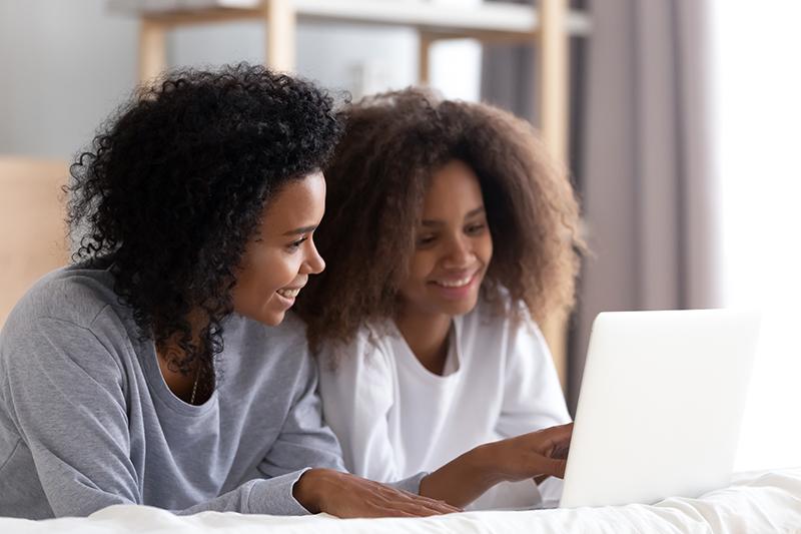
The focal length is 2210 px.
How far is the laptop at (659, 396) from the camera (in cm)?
247.6
